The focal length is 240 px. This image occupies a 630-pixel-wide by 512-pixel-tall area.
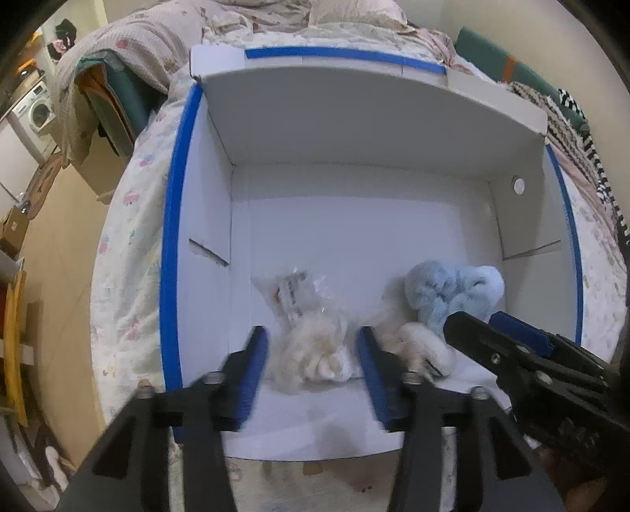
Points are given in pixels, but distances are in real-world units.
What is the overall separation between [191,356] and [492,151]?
1.072ft

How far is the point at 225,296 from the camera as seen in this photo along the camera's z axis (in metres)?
0.203

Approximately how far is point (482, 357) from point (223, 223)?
0.698 feet

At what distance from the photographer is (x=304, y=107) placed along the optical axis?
6.24 inches

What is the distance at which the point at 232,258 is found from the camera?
0.223 metres

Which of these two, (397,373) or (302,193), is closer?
(397,373)

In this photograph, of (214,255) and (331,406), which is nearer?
(331,406)

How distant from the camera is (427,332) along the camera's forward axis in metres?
0.187

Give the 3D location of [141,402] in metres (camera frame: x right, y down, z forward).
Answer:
(-0.061, 0.048, 0.060)

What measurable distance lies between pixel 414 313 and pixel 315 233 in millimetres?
126

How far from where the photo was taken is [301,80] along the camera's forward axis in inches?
5.15

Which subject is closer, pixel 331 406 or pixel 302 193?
pixel 331 406

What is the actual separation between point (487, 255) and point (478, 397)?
248mm

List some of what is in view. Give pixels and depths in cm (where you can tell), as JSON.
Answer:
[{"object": "light blue plush toy", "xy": [453, 292], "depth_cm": 18.4}, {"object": "washing machine", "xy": [37, 114]}, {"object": "white cardboard box", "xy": [205, 221], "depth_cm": 15.6}, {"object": "patterned bedsheet", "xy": [130, 252], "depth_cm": 22.2}]

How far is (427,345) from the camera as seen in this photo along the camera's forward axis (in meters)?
0.179

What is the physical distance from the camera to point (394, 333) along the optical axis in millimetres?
217

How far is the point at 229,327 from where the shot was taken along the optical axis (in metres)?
0.209

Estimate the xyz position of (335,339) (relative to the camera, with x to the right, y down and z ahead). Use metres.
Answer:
(0.019, 0.061, 0.200)
